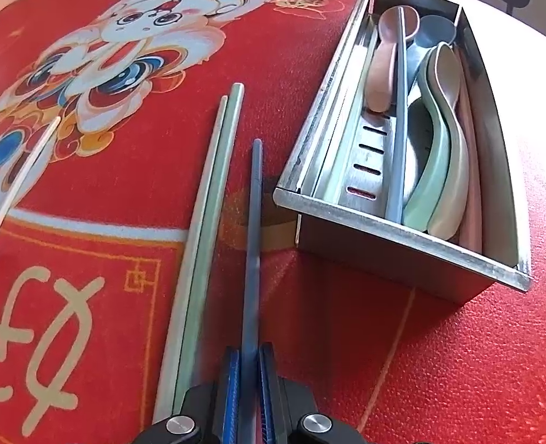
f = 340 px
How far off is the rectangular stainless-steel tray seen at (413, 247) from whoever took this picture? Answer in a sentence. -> From the viewpoint of this photo, the rectangular stainless-steel tray seen at (413, 247) is 0.103 m away.
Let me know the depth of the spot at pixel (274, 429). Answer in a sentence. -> Relative to the camera, the spot at pixel (274, 429) sits at a depth of 0.073 m.
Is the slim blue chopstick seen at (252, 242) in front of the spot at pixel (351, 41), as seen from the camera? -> Yes.
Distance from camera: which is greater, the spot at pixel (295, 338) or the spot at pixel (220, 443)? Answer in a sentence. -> Between the spot at pixel (220, 443) and the spot at pixel (295, 338), the one that lies farther from the camera is the spot at pixel (295, 338).
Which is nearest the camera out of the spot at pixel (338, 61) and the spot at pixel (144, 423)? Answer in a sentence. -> Looking at the spot at pixel (338, 61) and the spot at pixel (144, 423), the camera sits closer to the spot at pixel (144, 423).
